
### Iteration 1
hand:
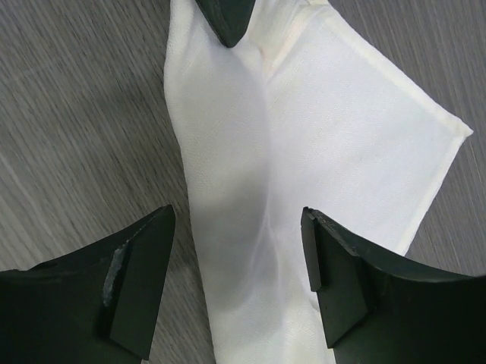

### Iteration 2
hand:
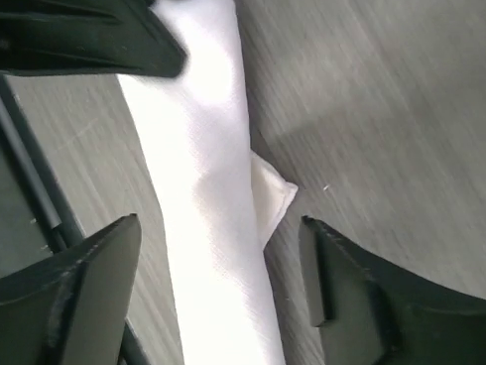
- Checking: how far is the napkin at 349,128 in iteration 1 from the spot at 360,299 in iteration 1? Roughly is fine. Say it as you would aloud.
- six inches
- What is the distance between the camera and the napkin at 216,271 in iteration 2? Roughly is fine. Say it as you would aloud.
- eight inches
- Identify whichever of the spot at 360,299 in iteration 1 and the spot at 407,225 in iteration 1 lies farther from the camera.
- the spot at 407,225 in iteration 1
